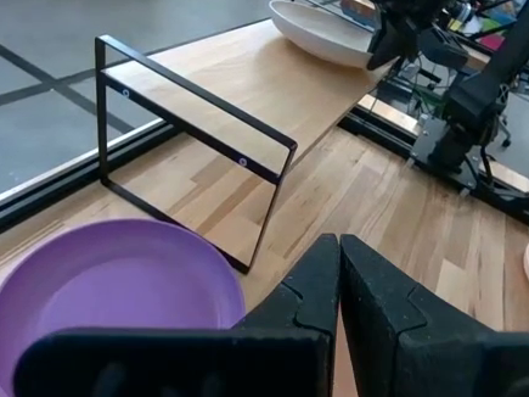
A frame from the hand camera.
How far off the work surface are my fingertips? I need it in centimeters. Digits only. 27.1
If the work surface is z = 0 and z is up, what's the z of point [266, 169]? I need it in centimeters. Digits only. 14.5
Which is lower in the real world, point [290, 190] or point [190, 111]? point [290, 190]
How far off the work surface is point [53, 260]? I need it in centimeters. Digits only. 1.8
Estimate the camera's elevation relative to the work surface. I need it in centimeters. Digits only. 34.8
